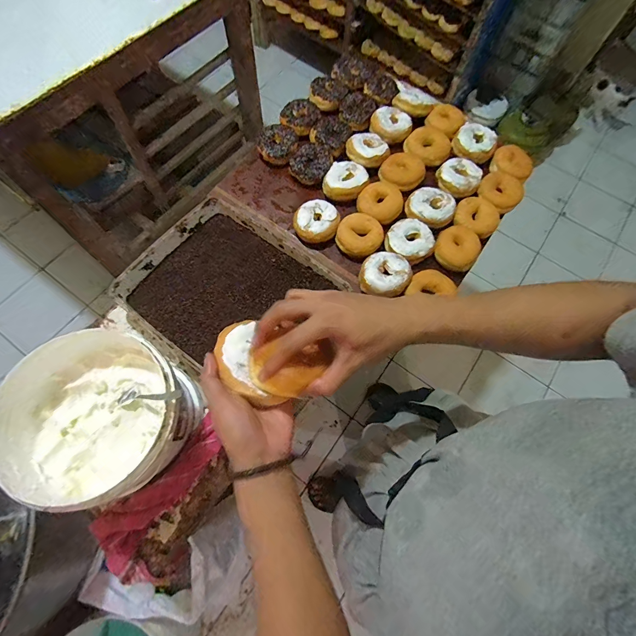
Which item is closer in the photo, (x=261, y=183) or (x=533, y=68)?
(x=261, y=183)

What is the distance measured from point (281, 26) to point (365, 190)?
7.160 feet

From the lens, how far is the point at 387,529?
33.4cm

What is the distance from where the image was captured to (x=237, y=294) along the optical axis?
68.1 cm

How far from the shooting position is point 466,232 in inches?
29.27

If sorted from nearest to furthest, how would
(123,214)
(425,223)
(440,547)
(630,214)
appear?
(440,547)
(425,223)
(123,214)
(630,214)

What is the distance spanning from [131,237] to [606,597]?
1.694 metres

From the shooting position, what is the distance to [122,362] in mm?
537

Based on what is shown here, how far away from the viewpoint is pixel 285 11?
2.109 meters

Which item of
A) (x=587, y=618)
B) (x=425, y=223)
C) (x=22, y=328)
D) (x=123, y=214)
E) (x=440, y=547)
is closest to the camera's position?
(x=587, y=618)

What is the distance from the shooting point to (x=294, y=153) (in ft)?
2.589

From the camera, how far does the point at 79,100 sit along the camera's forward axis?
3.643ft

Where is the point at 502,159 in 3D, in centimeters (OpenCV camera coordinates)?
(44.6, -38.3, 83.0)

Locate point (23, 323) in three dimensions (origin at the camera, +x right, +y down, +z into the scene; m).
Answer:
(-1.575, 0.031, 1.838)

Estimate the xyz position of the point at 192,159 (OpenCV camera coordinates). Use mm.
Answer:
(-580, -731, 1585)

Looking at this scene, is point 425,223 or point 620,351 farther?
point 425,223

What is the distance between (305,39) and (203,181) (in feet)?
4.273

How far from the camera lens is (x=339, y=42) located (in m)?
2.013

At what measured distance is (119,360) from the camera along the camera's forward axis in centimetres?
53.7

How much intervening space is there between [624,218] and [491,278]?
1.080 metres

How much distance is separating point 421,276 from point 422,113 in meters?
0.460

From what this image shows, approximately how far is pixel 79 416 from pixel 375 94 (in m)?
0.961

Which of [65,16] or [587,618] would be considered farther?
[65,16]
